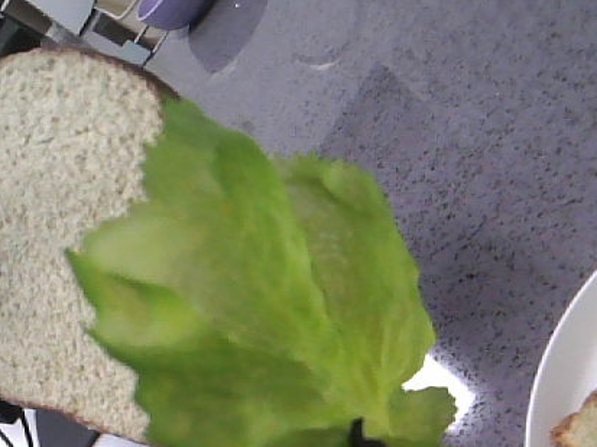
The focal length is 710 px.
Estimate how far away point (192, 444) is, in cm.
8.8
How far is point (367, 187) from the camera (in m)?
0.13
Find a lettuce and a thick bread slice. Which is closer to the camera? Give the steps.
Lettuce: at (255, 292), depth ≈ 9.5 cm
Thick bread slice: at (62, 122), depth ≈ 26.5 cm
Comparison: 9.5 < 26.5
Answer: lettuce
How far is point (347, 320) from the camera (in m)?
0.12
